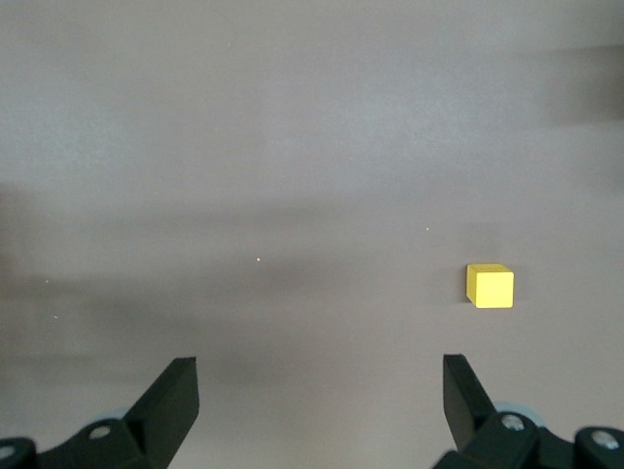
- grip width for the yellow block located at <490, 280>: 6 cm
